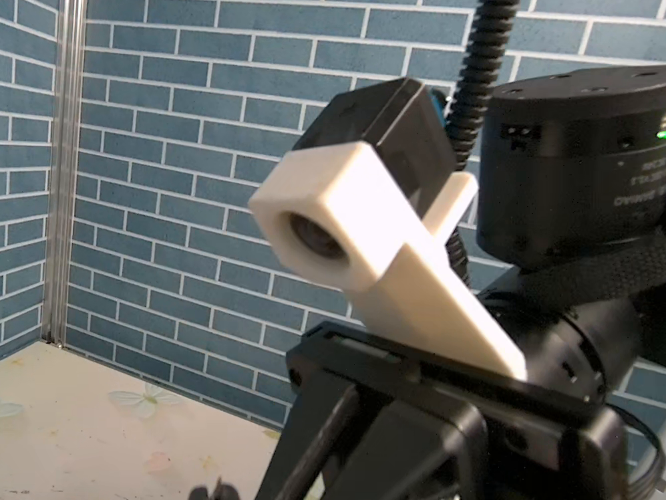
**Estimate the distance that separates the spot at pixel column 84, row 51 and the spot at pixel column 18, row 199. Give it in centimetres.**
26.5

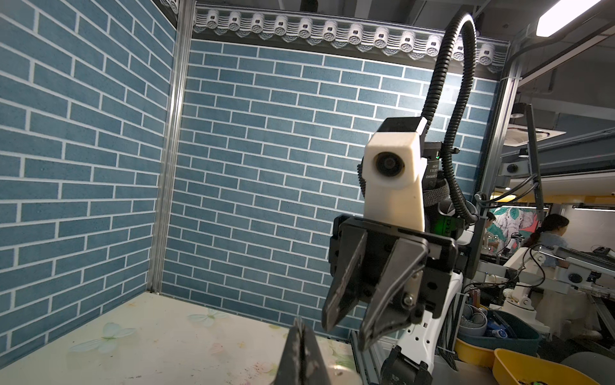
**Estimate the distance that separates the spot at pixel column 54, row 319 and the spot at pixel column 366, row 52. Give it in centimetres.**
106.3

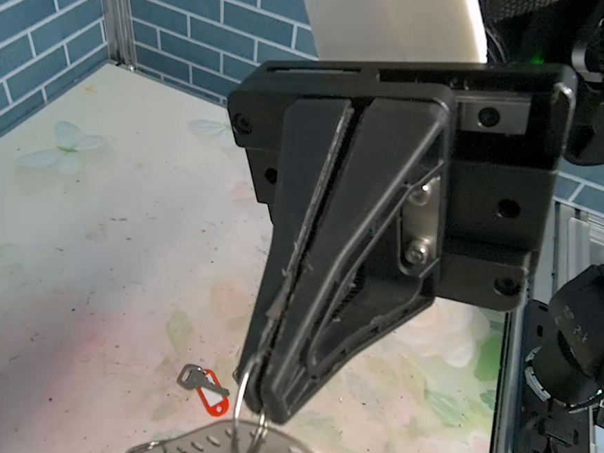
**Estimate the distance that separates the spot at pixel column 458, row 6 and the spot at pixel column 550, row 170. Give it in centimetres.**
4.7

